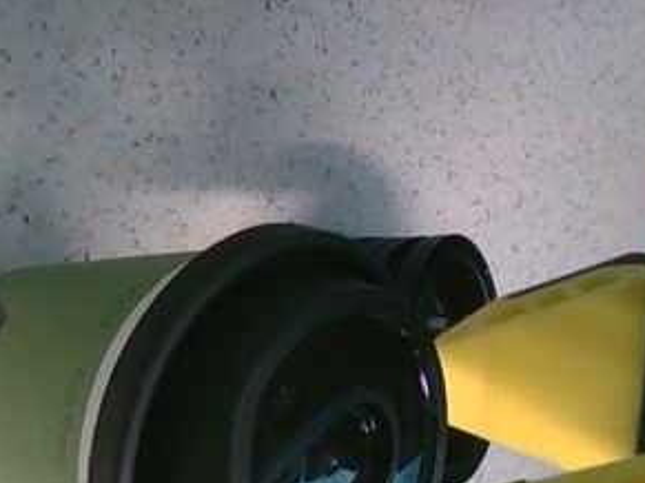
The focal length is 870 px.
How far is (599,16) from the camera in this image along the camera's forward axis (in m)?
0.532

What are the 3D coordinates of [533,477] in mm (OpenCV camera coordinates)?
(117, 133, 493)

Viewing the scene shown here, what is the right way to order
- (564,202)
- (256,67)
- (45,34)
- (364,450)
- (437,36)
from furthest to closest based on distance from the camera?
(564,202)
(437,36)
(256,67)
(45,34)
(364,450)

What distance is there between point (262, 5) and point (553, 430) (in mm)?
180

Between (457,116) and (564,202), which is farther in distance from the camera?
(564,202)

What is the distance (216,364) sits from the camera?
5.61 inches

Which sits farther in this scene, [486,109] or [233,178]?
[486,109]

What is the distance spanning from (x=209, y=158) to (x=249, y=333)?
0.526ft

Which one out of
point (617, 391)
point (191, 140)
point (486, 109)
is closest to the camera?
point (617, 391)

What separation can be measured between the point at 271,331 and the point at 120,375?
0.087ft

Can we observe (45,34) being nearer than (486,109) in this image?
Yes

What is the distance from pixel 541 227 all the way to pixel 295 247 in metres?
0.348

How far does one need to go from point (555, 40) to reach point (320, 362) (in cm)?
37.8

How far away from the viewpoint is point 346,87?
35.5 cm

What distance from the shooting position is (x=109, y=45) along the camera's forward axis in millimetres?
264

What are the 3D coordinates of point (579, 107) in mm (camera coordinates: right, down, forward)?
(143, -74, 518)

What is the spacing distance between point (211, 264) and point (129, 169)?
5.13 inches

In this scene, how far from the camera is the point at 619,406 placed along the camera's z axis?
22.2cm

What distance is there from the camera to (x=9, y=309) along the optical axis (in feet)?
0.618

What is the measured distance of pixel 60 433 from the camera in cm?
14.7

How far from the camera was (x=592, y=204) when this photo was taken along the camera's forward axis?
1.765 feet

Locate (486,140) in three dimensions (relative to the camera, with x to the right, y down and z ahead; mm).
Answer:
(78, -48, 440)

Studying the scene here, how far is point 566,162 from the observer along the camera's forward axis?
20.04 inches
